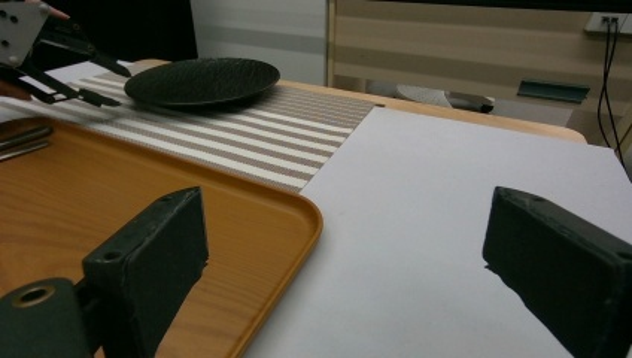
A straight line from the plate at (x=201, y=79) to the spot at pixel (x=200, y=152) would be 20.9 centimeters long.
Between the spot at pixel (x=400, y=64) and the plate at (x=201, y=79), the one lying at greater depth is the spot at pixel (x=400, y=64).
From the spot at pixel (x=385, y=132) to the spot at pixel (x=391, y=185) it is 10.3 centimeters.
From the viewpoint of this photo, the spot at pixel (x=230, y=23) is 156.2 centimeters away.
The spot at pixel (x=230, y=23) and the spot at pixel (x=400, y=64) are 83.8 centimeters apart.
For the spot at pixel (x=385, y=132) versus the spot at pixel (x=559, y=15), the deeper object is the spot at pixel (x=559, y=15).
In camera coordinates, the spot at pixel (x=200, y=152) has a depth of 32.2 centimeters.
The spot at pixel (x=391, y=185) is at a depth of 27.9 centimeters.
